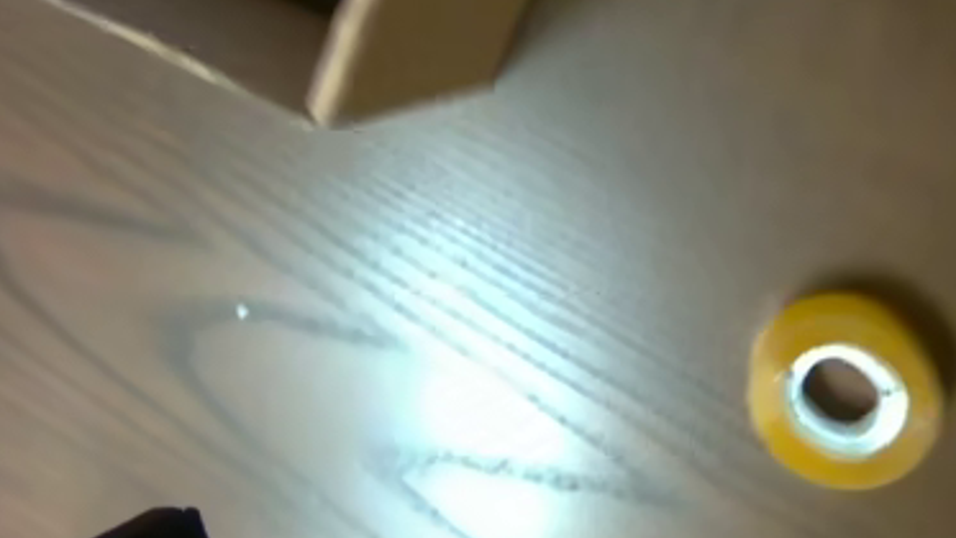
Query: Which side edge of the image is the yellow roll close to, right or left?
Result: Right.
Query: Taking min over x of the image's centre point and the yellow roll, which would be picked, the centre or the object?
Result: The centre.
